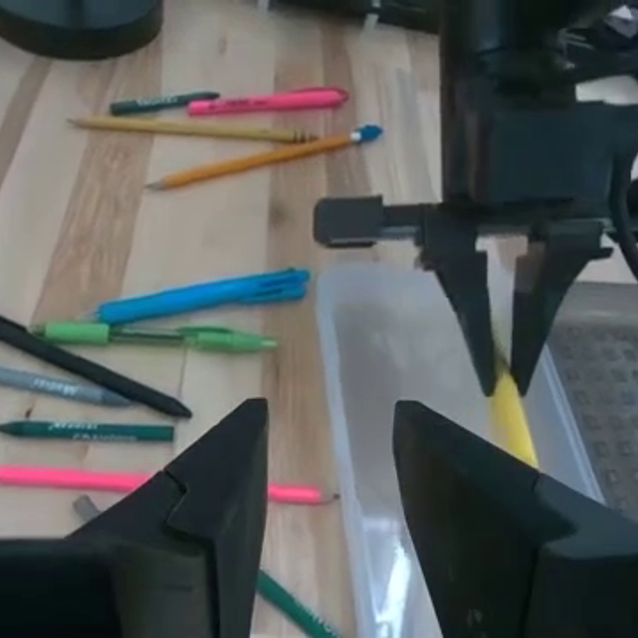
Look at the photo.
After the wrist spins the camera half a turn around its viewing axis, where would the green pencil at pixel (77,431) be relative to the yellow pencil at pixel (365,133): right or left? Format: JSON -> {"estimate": "right"}
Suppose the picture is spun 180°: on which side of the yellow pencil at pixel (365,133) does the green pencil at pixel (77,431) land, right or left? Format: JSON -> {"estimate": "right"}
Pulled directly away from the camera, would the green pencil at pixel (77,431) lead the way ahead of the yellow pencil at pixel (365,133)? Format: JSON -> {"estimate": "no"}
